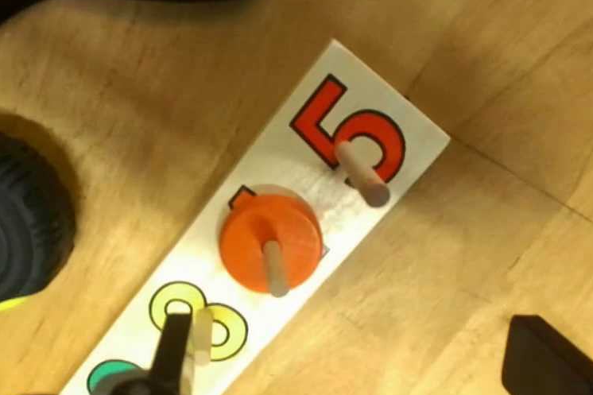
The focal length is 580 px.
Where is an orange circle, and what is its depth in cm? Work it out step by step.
Position in the image: (269, 216)
Edge pixels: (220, 247), (322, 238)
Size in pixels = sqrt((322 - 220)**2 + (247 - 238)**2) = 102 px
Actual size ~ 3.7 cm
Depth = focal length * actual size / size in pixels = 580 * 3.7 / 102 = 21.0 cm
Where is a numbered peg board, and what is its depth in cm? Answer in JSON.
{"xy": [340, 107], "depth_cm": 20.5}
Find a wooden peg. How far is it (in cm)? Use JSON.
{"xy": [362, 175], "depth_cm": 17.7}
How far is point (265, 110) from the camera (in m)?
0.212
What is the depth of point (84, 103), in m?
0.211
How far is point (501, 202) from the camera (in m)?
0.222
